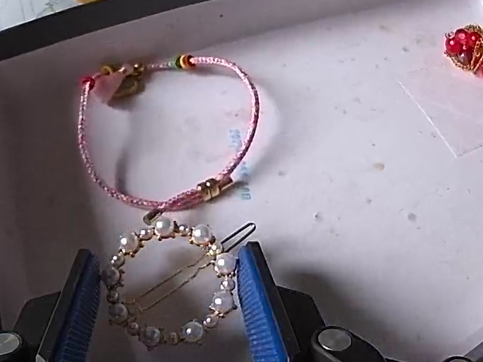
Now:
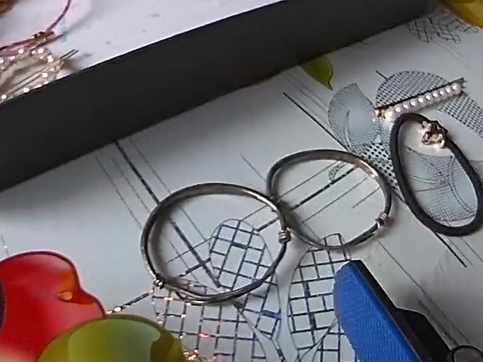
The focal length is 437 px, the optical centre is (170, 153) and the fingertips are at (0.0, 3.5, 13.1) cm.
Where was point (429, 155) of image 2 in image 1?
out of view
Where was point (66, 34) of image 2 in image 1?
[248, 181]
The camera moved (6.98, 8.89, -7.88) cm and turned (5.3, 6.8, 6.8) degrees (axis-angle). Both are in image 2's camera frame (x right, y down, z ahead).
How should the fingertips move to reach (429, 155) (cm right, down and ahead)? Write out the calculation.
In image 1: out of view, so can't triangulate
Depth ≈ 16.4 cm
Right of the camera ≈ 11.1 cm
Down from the camera ≈ 0.1 cm
From the fingertips = (right, down, depth) - fingertips = (11.1, 0.1, 16.4) - (0.0, 3.5, 13.1) = (11.1, -3.4, 3.3) cm
Between the fingers? no
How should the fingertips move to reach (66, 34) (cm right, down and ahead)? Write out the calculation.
In image 1: (248, 181)
Lens distortion: small
Without the rotation = (248, 181) rotated by (-5.3, -6.8, -6.8) degrees = (201, 215)
Disparity in y = 215 - 34 = 181 px
Pixels from centre = 215 - 153 = 62 px
Depth = (focal length · move down - pixels from centre · move ahead) / disparity = (437 · 8.89 - 62 · (-7.88)) / 181 = (3884.93 - (-488.56)) / 181 = 4373.49 / 181 = 24.2 cm
Right of the camera ≈ -6.1 cm
Down from the camera ≈ -6.9 cm
From the fingertips = (right, down, depth) - fingertips = (-6.1, -6.9, 24.2) - (0.0, 3.5, 13.1) = (-6.1, -10.4, 11.1) cm
Between the fingers? no
